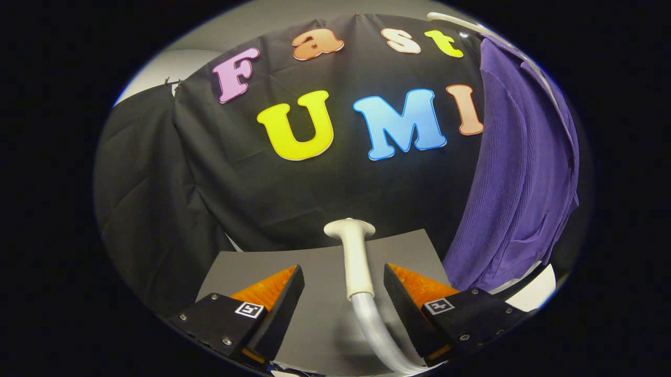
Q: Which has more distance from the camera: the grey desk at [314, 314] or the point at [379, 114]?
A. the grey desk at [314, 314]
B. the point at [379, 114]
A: B. the point at [379, 114]
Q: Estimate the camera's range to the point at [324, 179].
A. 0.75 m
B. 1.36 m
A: A. 0.75 m
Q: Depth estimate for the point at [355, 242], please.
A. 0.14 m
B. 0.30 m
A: B. 0.30 m
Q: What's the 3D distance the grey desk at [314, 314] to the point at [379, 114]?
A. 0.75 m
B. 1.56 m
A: A. 0.75 m
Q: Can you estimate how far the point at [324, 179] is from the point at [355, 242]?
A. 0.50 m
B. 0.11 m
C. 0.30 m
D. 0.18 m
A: A. 0.50 m
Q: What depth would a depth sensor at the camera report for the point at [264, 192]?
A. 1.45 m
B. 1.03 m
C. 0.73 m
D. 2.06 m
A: C. 0.73 m
